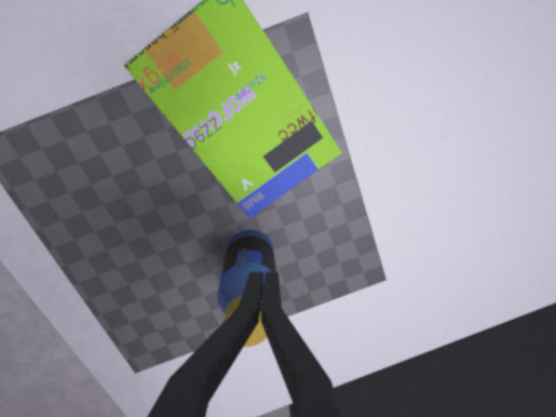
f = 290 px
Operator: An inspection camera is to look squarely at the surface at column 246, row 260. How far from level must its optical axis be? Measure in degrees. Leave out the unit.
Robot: 0
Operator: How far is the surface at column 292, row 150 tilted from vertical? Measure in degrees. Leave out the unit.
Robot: 90
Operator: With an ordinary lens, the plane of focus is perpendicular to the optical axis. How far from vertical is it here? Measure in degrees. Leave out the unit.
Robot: 70
